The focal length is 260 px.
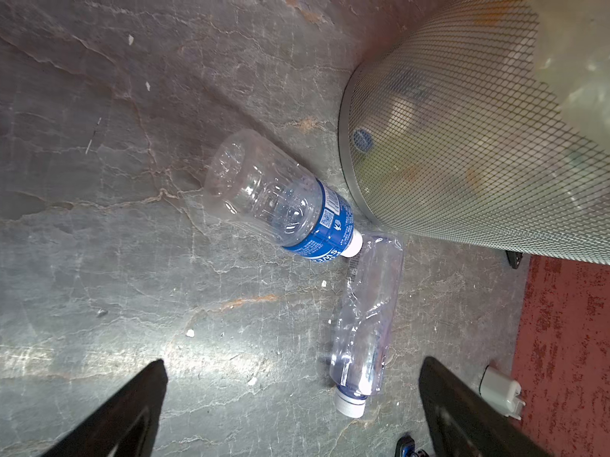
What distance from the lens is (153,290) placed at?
191mm

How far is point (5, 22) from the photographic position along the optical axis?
13.8 cm

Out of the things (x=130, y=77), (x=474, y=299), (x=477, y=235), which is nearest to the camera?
(x=130, y=77)

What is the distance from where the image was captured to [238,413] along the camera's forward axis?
23.8 centimetres

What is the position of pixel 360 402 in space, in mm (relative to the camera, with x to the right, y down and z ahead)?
(57, 168, 269)

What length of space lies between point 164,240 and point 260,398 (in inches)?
6.71

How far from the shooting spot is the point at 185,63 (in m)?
0.195

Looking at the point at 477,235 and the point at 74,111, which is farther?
the point at 477,235

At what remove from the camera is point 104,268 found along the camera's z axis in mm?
172

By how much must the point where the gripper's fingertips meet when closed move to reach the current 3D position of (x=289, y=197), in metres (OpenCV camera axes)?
(-0.007, -0.070, 0.081)

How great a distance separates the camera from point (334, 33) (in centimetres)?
27.6

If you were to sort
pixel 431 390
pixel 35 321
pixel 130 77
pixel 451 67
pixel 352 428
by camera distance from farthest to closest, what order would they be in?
1. pixel 352 428
2. pixel 451 67
3. pixel 130 77
4. pixel 35 321
5. pixel 431 390

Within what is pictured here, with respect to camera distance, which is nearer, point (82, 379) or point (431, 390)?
point (431, 390)

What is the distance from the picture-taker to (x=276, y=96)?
9.50 inches

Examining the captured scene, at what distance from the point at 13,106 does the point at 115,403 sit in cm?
18.0

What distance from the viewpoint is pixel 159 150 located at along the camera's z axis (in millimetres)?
188

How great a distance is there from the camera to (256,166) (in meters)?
0.156

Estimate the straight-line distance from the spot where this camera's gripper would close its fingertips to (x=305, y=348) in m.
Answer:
0.198

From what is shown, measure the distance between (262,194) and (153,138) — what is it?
0.322 ft

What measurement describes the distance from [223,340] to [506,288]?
636 millimetres

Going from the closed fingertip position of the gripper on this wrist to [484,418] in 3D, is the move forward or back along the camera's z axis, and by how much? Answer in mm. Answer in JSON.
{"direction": "back", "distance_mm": 26}

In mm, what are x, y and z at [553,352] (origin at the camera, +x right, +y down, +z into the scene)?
(589, 276, 644)

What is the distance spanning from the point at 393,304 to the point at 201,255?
0.645 feet

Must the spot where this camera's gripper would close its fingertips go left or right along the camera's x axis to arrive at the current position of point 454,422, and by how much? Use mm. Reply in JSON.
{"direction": "right", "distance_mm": 49}

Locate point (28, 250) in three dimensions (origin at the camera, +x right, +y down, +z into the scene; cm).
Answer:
(-17.1, 1.3, 15.0)

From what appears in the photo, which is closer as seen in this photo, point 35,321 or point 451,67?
point 35,321

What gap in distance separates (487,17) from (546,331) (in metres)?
0.769
